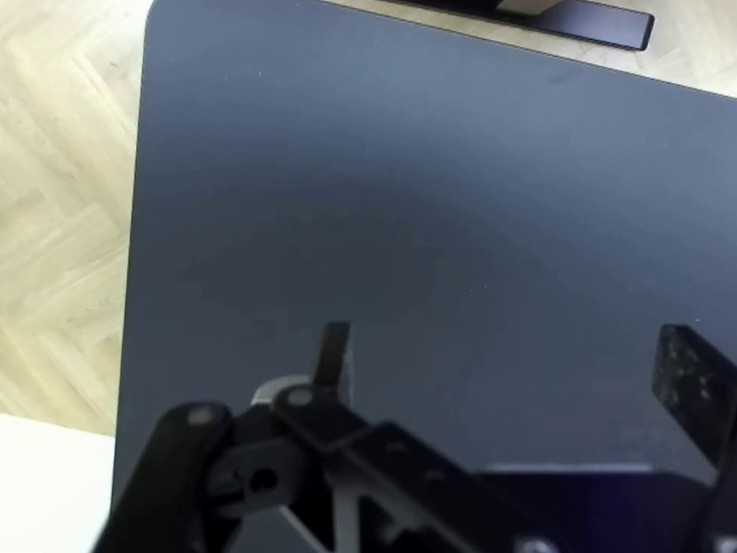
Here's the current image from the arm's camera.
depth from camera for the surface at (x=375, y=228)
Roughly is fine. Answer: 0.55 metres.
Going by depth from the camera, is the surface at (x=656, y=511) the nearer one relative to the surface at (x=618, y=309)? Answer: Yes.
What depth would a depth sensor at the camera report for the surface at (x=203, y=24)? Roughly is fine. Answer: 0.50 metres.
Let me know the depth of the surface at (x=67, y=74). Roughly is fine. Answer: 1.27 metres.
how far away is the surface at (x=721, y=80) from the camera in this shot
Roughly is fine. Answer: 1.19 metres.
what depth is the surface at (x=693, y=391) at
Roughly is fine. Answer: 0.13 metres.
